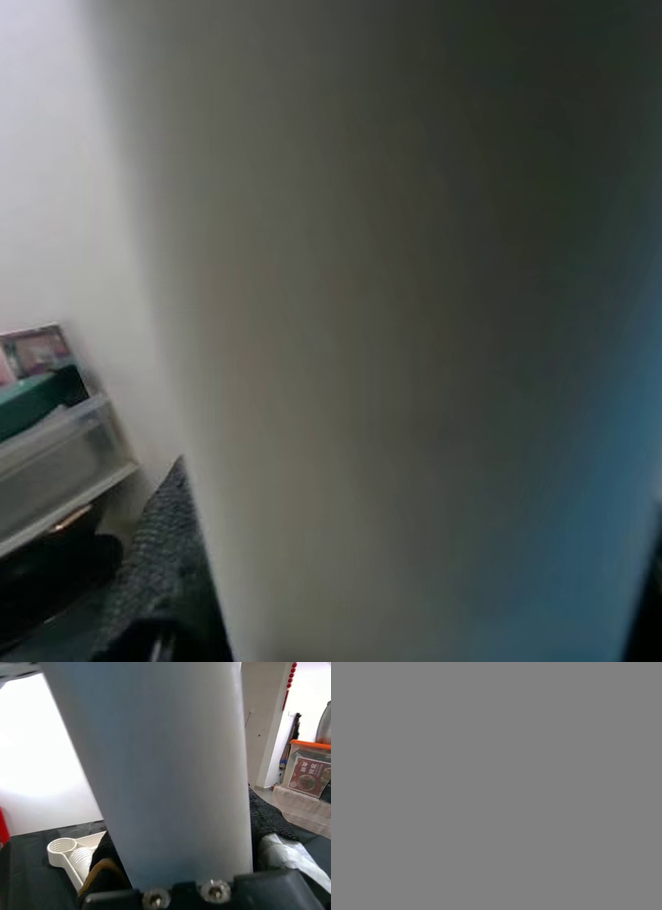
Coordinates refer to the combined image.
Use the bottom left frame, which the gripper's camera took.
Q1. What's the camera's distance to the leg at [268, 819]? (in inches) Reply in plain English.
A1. Around 2.7 inches.

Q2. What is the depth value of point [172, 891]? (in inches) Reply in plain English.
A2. It's about 2.3 inches away.

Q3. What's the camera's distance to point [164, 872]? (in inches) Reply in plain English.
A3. Close to 2.5 inches.

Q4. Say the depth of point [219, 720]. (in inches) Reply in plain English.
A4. It's about 1.8 inches away.

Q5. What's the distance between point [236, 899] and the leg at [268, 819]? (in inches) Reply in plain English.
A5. Around 1.1 inches, point to point.

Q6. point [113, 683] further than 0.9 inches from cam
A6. yep

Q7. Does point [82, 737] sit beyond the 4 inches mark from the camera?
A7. nope

